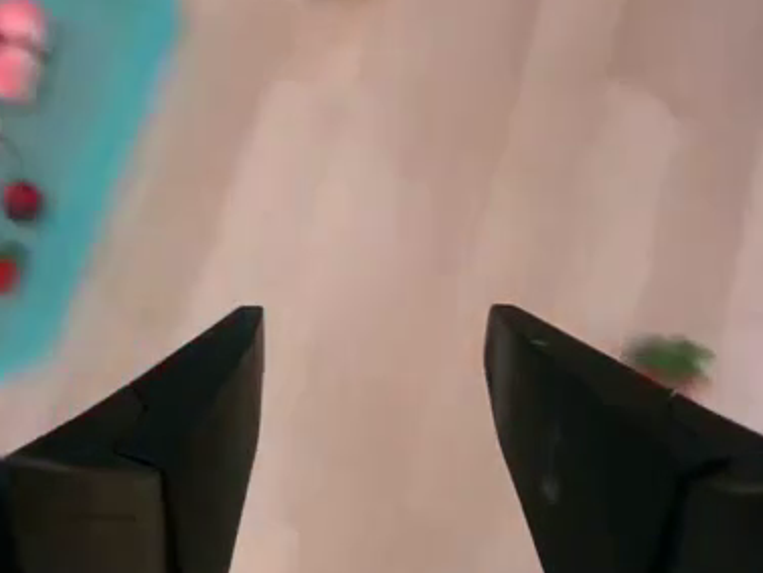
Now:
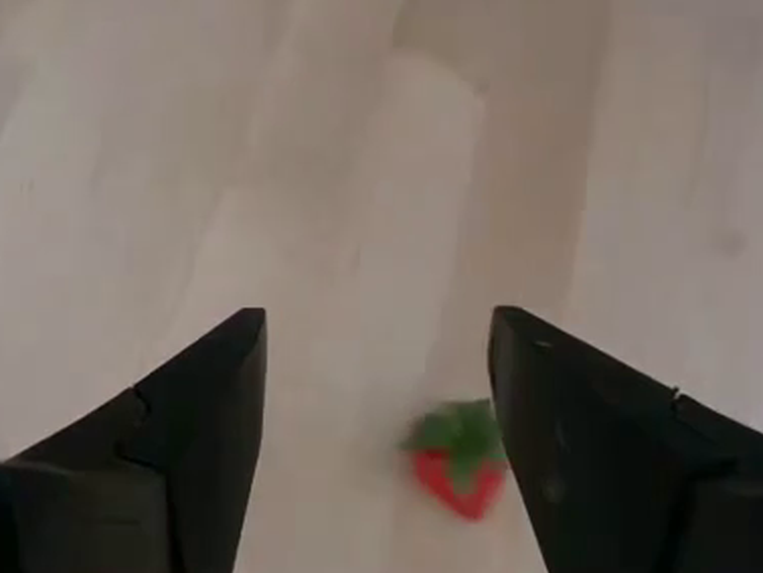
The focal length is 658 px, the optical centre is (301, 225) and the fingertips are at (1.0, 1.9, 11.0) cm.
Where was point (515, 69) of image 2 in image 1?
[703, 91]
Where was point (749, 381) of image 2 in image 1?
out of view
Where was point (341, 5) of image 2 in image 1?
[566, 40]
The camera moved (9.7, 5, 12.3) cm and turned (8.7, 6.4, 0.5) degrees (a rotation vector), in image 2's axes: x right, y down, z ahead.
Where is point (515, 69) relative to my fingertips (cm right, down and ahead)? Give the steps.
Same point in image 1: (703, 91)
Lens distortion: small
Corrected for the turn = (703, 91) rotated by (-8.7, -6.4, -0.5) degrees = (601, 195)
Shift in y = 195 - 69 = 126 px
Pixels from centre = 195 - 225 = -30 px
Depth = (focal length × move down - pixels from centre × move ahead) / shift = (658 × 5 - (-30) × 12.3) / 126 = (3290 - (-369)) / 126 = 3659 / 126 = 29.0 cm
Right of the camera = (x - centre x) × depth / focal length = (515 - 301) × 29.0 / 658 = 9.4 cm
Down from the camera = (y - centre y) × depth / focal length = (69 - 225) × 29.0 / 658 = -6.9 cm
From the fingertips = (right, down, depth) - fingertips = (9.4, -6.9, 29.0) - (1.0, 1.9, 11.0) = (8.4, -8.8, 18.0) cm
If I closed now, would that point be between the fingertips? no
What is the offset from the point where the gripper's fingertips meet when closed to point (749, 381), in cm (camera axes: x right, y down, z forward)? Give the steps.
Same point in image 1: out of view, so can't triangulate
Estimated depth ≈ 25.4 cm
Right of the camera ≈ 17.6 cm
Down from the camera ≈ 6.1 cm
From the fingertips = (right, down, depth) - fingertips = (17.6, 6.1, 25.4) - (1.0, 1.9, 11.0) = (16.6, 4.2, 14.4) cm
If I closed now, would that point be between the fingertips? no
